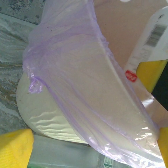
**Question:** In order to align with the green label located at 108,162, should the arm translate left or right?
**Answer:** right

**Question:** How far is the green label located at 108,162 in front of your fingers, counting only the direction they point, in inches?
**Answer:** 6.3

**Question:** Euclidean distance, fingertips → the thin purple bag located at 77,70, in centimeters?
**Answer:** 4.6

